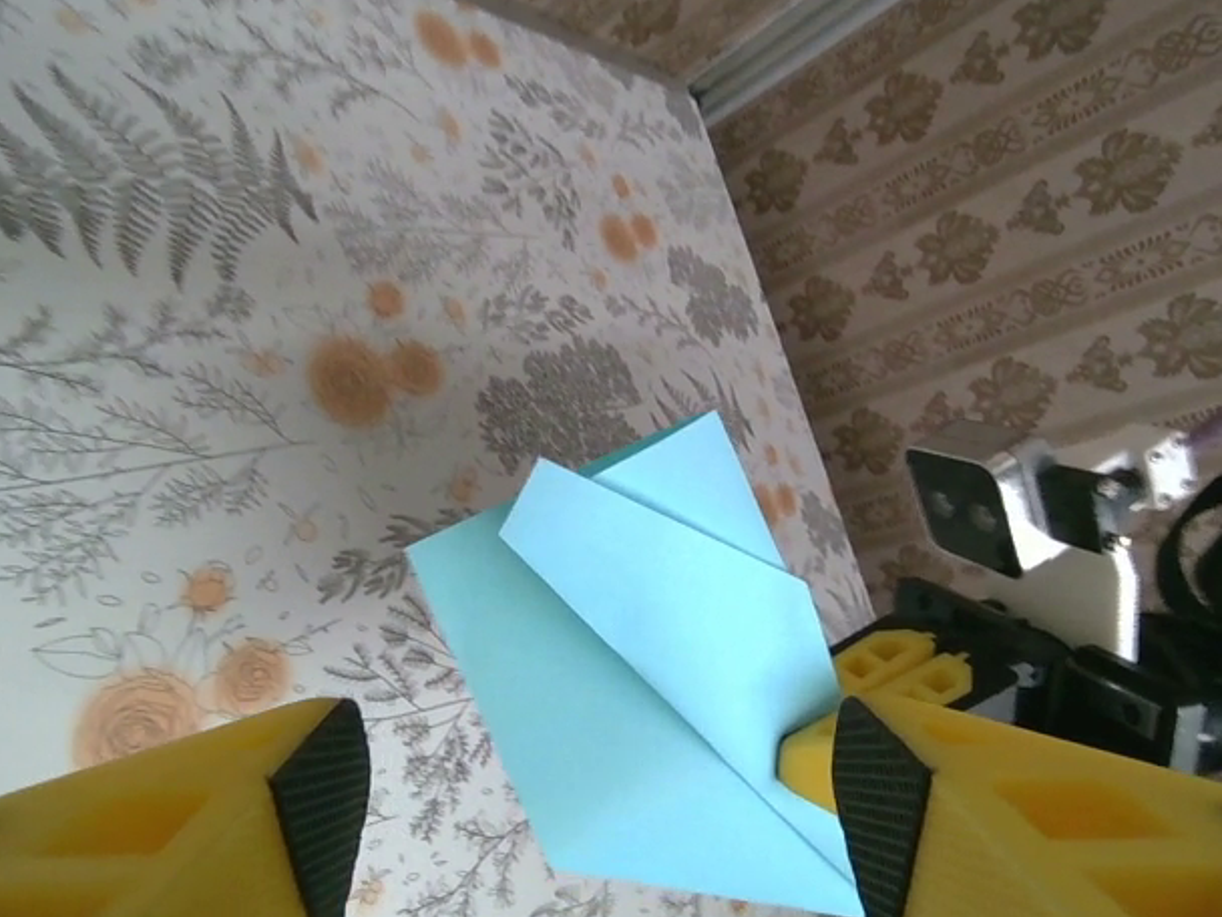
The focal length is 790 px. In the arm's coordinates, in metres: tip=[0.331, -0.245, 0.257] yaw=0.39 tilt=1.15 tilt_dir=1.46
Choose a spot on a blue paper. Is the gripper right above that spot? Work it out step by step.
Blue paper: pixel (634, 640)
Going straight down, the gripper lands at: (43, 808)
Error right in the image ≈ 0.085 m
Error up in the image ≈ 0.036 m
Image right, in the arm's axes = (cos(yaw), sin(yaw)) = (cos(0.39), sin(0.39)) = (0.925, 0.380)
Image up, in the arm's axes = (-sin(yaw), cos(yaw)) = (-0.380, 0.925)
Move = error right * image right + error up * image up = 0.085 * (0.925, 0.380) + 0.036 * (-0.380, 0.925) = (0.065, 0.066) m
Goal = tip + move = (0.331, -0.245) + (0.065, 0.066) = (0.396, -0.179) m
Distance to move = sqrt(0.065^2 + 0.066^2) = 0.093 m
Lined up (within 0.02 m)? 0.093 >= 0.02, so no
